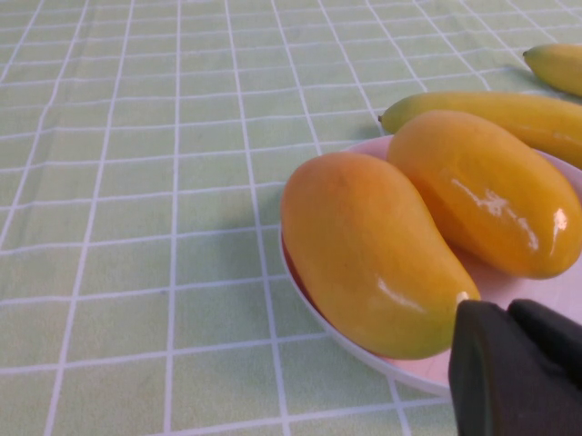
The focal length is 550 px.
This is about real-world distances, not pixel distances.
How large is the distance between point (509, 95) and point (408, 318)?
212 millimetres

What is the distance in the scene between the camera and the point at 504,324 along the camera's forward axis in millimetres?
98

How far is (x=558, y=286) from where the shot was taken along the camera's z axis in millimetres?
274

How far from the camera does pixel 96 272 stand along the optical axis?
29.1 cm

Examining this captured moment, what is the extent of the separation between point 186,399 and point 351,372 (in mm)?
72

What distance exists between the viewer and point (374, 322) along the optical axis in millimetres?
207

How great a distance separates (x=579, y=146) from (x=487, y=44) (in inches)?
8.05

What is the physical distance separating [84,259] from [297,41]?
0.972 feet

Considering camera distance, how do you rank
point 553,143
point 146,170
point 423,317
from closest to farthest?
point 423,317 < point 553,143 < point 146,170

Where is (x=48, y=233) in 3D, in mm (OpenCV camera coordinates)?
(-135, 5, 313)

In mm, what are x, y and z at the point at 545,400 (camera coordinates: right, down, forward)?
(34, 23, 73)

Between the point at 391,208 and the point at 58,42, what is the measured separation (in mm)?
411

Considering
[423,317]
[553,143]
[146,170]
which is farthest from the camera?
[146,170]

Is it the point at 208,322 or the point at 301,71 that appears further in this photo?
the point at 301,71

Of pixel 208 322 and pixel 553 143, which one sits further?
pixel 553 143

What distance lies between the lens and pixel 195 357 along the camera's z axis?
0.824 feet

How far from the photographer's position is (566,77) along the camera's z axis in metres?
0.409

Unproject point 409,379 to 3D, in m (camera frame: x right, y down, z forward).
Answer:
(0.049, 0.062, 0.223)

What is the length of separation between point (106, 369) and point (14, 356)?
4.4 cm

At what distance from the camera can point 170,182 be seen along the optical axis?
34.8cm

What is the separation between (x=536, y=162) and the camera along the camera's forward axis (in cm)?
25.5

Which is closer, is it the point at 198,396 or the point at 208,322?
the point at 198,396

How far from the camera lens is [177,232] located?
12.35 inches
